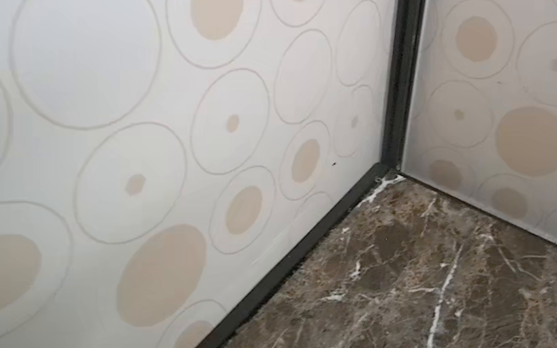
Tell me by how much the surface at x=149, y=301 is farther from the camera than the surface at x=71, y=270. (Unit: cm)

8.3 centimetres

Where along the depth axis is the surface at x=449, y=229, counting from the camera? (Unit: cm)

61.9 centimetres

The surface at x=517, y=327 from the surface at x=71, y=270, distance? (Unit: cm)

46.7 centimetres

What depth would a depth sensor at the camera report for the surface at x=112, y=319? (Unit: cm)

44.9 centimetres

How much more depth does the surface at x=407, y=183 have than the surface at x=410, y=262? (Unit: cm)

11.5 centimetres

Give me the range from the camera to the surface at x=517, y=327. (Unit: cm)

49.7 centimetres

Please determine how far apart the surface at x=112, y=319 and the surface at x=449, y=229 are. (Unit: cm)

43.2 centimetres

